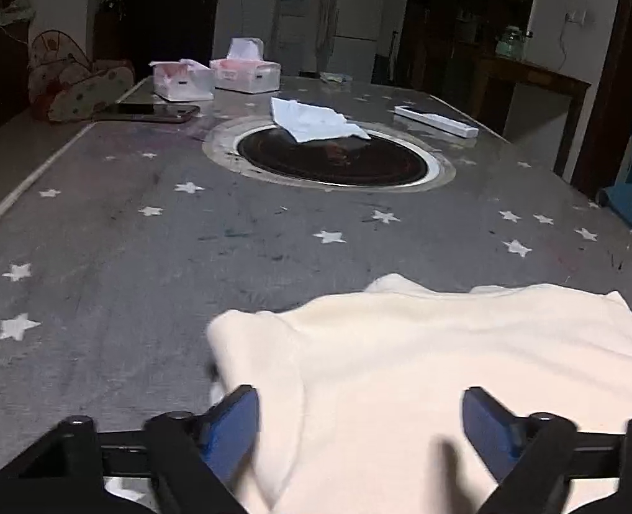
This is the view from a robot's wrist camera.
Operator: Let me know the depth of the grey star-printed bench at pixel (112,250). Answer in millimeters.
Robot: 311 millimeters.
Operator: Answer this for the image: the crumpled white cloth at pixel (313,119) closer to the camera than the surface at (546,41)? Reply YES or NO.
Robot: YES.
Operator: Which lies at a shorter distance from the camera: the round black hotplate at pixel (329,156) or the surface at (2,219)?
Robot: The surface at (2,219).
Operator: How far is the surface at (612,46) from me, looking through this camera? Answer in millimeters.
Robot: 1949 millimeters.
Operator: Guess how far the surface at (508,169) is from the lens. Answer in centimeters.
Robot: 59.8 centimeters.
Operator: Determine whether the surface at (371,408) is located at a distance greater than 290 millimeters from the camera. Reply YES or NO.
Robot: NO.
